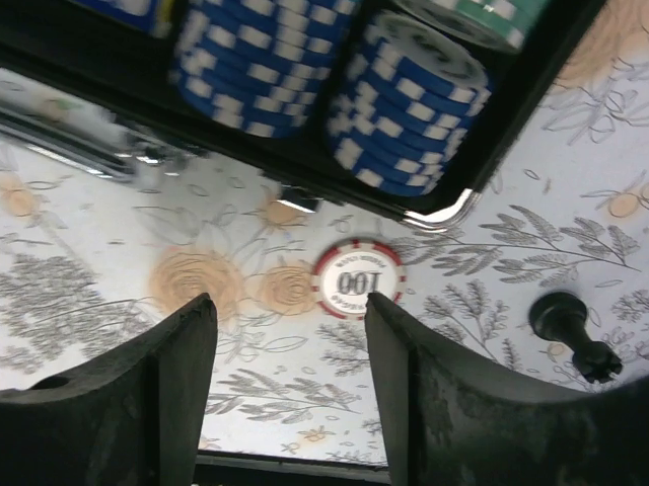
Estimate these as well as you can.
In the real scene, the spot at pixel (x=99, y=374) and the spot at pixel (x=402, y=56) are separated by 9.8 cm, point to point.
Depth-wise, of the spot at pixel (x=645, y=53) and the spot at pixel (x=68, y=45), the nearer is the spot at pixel (x=68, y=45).
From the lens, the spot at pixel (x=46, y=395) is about 5.9 cm away.
